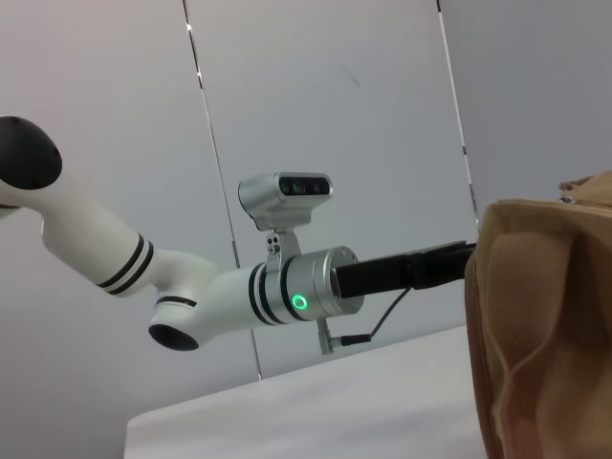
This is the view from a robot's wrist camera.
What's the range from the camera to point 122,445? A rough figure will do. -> 828 millimetres
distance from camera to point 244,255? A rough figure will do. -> 893 millimetres
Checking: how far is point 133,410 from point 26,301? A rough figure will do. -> 213 millimetres
